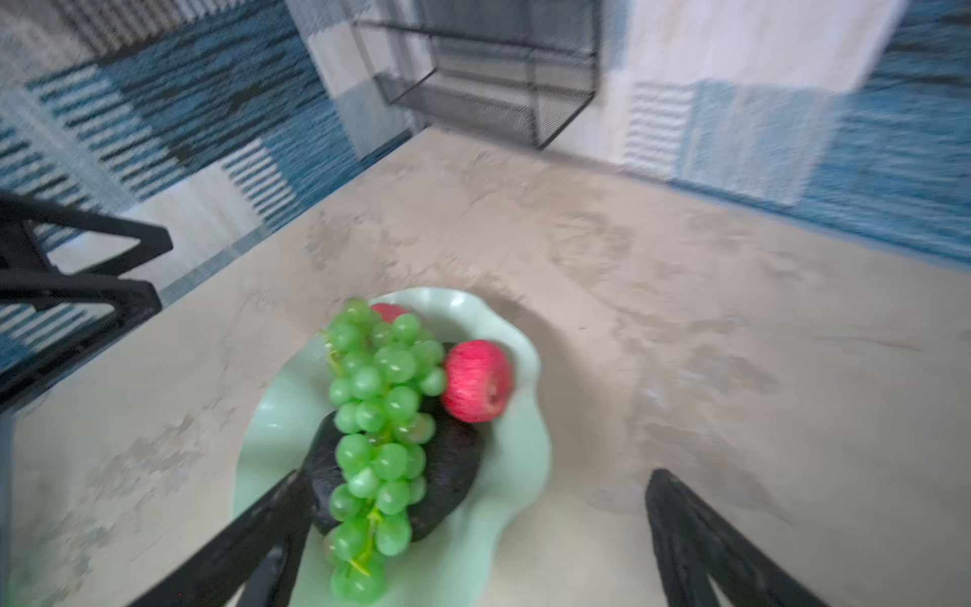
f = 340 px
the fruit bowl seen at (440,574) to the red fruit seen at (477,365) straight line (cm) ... 11.8
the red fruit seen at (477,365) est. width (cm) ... 4.7
